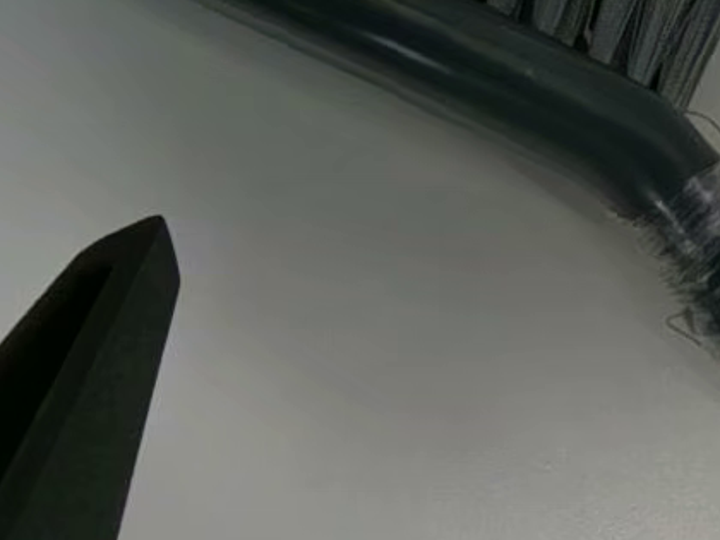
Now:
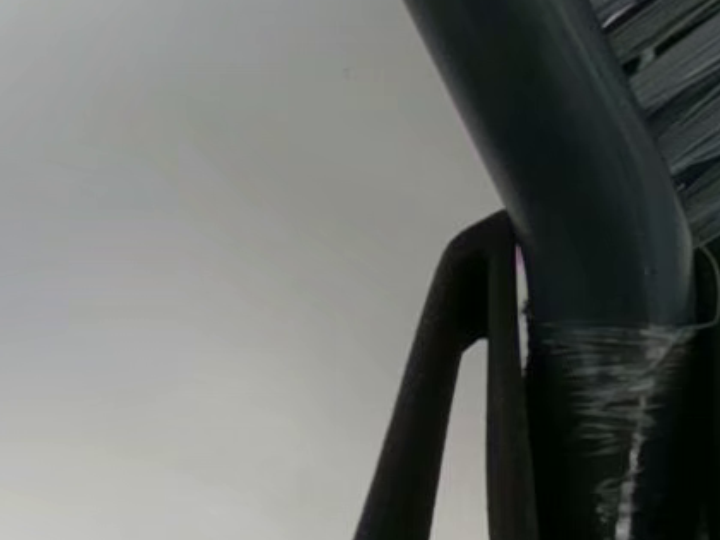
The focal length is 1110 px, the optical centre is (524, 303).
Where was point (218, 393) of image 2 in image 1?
[180, 34]
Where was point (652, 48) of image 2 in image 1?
moved
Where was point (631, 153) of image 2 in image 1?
on the gripper
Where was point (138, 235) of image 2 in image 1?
out of view
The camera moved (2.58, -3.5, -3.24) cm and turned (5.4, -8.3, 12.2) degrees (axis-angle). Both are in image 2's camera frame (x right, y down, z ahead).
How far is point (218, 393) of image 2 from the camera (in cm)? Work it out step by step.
Same point in image 1: (180, 34)
Lens distortion: small
Without the rotation = (180, 34) rotated by (-5.4, 8.3, -12.2) degrees = (317, 207)
Disparity in y = 207 - 393 = -186 px
Pixels from centre = 207 - 303 = -96 px
Depth = (focal length · move down - pixels from centre · move ahead) / disparity = (1110 · (-3.5) - (-96) · (-3.24)) / (-186) = (-3885 - 311.04) / (-186) = -4196.04 / (-186) = 22.6 cm
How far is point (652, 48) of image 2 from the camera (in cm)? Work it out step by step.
Same point in image 1: it moved, so can't triangulate
Depth ≈ 12.1 cm
